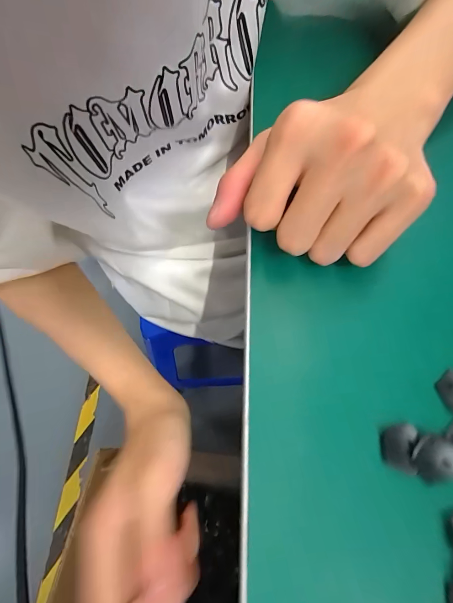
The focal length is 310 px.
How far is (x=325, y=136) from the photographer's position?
0.121 metres

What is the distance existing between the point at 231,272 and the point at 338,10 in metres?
0.255

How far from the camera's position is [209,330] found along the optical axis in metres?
0.387

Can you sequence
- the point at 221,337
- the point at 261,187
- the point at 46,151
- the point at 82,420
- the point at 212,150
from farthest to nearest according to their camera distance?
1. the point at 82,420
2. the point at 221,337
3. the point at 212,150
4. the point at 46,151
5. the point at 261,187

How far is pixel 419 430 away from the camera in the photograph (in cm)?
13.3

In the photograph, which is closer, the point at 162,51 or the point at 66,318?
the point at 162,51

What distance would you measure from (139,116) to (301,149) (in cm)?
14.5

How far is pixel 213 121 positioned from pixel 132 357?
0.716ft

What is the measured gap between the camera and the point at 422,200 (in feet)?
0.428

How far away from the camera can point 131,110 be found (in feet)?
0.681

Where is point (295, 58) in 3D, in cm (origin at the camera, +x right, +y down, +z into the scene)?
(6.8, -24.1, 29.9)

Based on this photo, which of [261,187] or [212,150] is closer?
[261,187]

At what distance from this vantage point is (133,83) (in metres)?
0.189

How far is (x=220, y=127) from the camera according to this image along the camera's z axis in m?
0.280

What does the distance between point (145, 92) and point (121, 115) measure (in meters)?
0.024

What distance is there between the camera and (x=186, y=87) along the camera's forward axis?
212mm

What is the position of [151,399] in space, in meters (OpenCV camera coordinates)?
(-0.053, 0.069, 0.224)

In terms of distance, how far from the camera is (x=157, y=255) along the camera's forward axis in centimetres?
32.0

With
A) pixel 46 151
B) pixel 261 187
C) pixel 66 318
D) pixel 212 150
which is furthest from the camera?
pixel 212 150

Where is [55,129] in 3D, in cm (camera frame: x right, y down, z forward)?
(-11.0, -11.1, 19.8)

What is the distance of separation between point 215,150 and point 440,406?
27.8 cm

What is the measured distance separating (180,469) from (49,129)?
224 mm

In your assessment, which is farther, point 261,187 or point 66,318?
point 66,318
